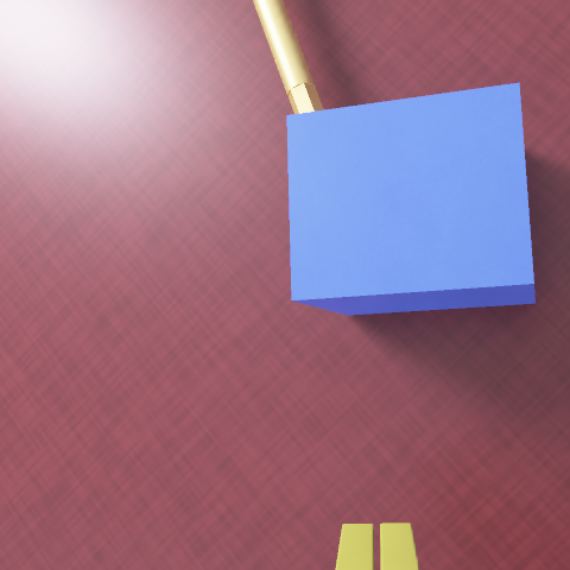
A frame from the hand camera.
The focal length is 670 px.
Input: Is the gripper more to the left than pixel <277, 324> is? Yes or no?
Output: No
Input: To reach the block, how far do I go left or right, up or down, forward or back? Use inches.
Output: 0.3 inches right, 2.1 inches up and 1.4 inches forward, gripper frame.
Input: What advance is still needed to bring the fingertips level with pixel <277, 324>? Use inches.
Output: 2.7 inches from the fingertips.
